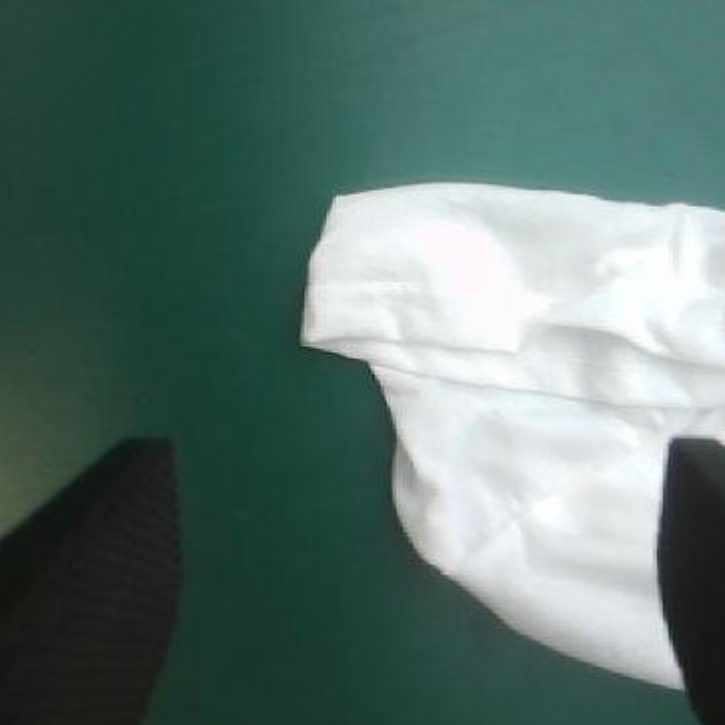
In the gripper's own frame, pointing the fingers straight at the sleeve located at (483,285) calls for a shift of 0.9 inches to the right and 2.2 inches down.
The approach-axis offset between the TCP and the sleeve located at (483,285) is 8.0 inches.
